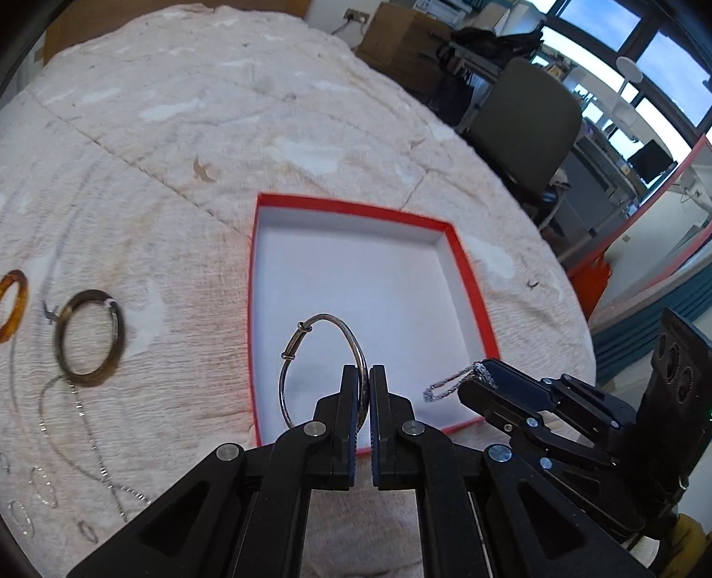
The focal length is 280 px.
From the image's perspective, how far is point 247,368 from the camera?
0.183 m

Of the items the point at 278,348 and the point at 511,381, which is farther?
the point at 278,348

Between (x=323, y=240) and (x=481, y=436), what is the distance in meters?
0.235

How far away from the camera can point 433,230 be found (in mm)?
300

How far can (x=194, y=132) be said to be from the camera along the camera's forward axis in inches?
11.43

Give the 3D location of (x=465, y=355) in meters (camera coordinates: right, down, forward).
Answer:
(0.107, 0.065, 0.254)

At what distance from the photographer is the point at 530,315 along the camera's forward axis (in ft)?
1.003

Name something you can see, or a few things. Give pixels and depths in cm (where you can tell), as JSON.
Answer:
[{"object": "silver chain", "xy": [92, 441]}, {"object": "amber bangle", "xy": [10, 306]}, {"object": "thin silver bangle", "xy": [308, 324]}, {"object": "dark brown bangle", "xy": [89, 340]}, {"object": "watch band", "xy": [448, 383]}, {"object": "office chair", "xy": [525, 129], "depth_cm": 76.6}]

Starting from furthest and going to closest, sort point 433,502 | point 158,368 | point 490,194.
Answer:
point 490,194
point 158,368
point 433,502

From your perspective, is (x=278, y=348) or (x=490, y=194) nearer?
(x=278, y=348)

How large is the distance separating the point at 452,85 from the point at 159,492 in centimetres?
185.1

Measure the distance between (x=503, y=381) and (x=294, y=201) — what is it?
0.695 feet

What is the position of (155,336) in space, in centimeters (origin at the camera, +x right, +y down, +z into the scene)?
(-14.7, 3.3, 16.4)

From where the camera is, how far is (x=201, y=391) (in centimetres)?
16.1

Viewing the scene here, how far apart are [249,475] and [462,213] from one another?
392 mm

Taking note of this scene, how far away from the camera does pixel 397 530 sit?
5.62 inches

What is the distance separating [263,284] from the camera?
0.222 metres

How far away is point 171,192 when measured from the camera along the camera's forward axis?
0.743 ft
